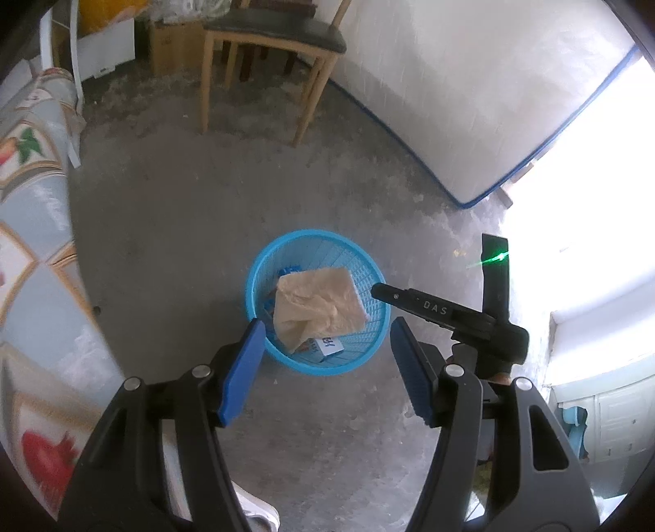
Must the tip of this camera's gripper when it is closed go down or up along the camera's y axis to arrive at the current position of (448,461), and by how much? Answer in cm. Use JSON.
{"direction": "down", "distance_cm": 1.7}

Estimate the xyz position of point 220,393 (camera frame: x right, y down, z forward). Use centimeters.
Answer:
(-3.8, 4.6, 7.4)

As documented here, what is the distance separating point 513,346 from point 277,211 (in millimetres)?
651

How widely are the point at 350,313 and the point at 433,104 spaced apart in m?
0.986

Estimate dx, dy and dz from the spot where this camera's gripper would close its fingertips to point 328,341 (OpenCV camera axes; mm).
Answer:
(-2, 105, 290)

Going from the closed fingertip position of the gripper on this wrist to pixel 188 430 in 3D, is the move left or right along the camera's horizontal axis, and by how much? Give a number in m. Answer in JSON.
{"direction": "left", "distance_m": 0.041}

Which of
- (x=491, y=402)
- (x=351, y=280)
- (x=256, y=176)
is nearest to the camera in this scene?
(x=491, y=402)

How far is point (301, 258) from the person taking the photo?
492 mm

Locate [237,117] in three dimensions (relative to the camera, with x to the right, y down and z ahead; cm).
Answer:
(-34.7, -54.1, 79.5)

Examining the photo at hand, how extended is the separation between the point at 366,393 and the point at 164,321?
0.519 meters

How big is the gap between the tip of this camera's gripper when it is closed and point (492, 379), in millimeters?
143

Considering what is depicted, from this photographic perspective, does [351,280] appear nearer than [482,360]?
No

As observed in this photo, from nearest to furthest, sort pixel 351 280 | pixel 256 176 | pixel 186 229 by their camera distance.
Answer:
1. pixel 351 280
2. pixel 186 229
3. pixel 256 176

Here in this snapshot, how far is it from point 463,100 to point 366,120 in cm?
48.0

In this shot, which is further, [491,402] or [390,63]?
[390,63]

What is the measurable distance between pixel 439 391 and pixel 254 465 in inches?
22.42

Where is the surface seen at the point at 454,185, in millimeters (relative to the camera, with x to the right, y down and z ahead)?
(583, -352, 1036)

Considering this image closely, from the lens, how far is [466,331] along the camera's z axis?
6.95 inches

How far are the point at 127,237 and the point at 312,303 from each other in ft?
1.714

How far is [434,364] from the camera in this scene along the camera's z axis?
0.088 m

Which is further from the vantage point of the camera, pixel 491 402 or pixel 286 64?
pixel 286 64

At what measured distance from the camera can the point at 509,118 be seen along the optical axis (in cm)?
68.6

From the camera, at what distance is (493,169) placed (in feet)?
2.824

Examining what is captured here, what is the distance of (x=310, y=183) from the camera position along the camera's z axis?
778mm

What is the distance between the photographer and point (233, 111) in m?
0.799

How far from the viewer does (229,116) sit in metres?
0.783

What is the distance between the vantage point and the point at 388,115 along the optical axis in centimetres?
105.5
